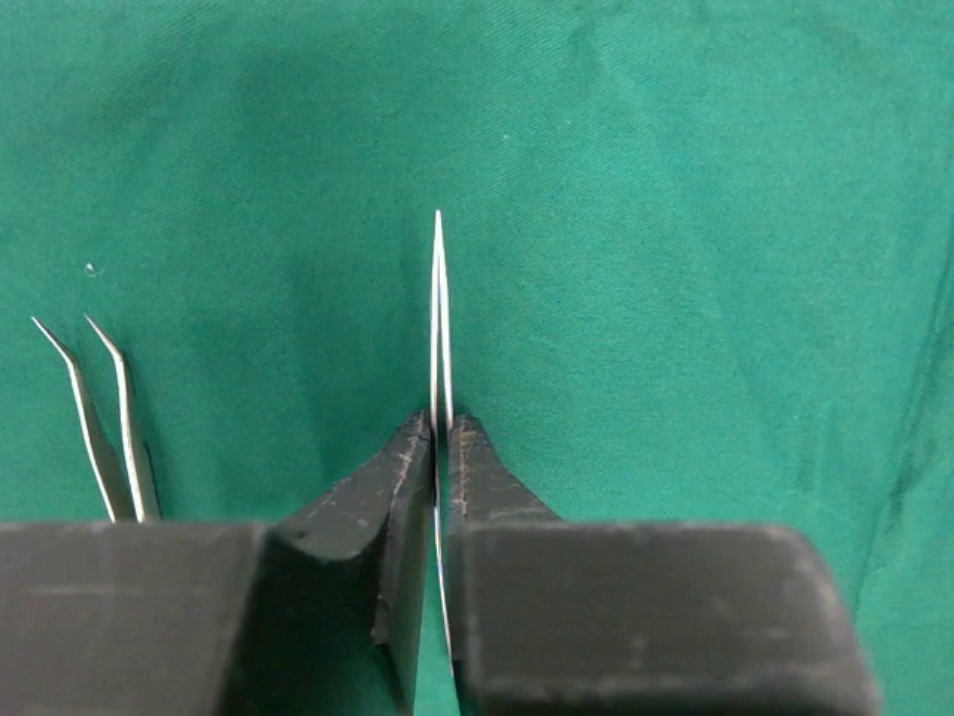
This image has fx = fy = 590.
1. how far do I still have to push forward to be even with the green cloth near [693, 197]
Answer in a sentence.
Ignoring sideways offset, the green cloth near [693, 197] is ahead of the fingertips along the tool axis by 0.033 m.
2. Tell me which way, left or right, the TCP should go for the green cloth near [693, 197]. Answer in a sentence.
From the hand's current position, the green cloth near [693, 197] is to the right.
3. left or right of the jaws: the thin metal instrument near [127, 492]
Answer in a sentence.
Relative to the end effector, the thin metal instrument near [127, 492] falls on the left.
